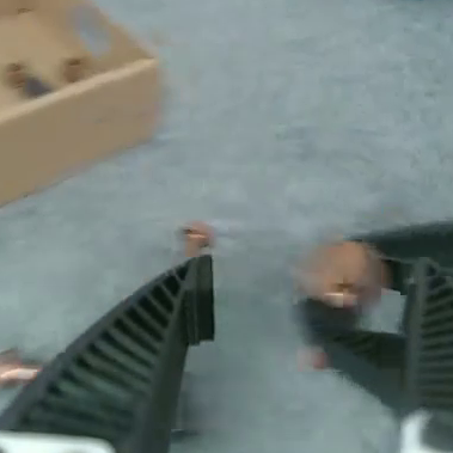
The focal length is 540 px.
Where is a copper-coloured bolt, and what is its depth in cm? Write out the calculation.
Location: (10, 371)
Edge pixels: (13, 349), (13, 385)
Span in pixels = 385 − 349 = 36 px
Physical span ≈ 1.7 cm
Distance = focal length × physical span ÷ span in pixels = 540 × 1.7 ÷ 36 = 25.5 cm
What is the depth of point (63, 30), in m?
0.437
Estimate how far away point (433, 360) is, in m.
0.088
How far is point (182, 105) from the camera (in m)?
0.427
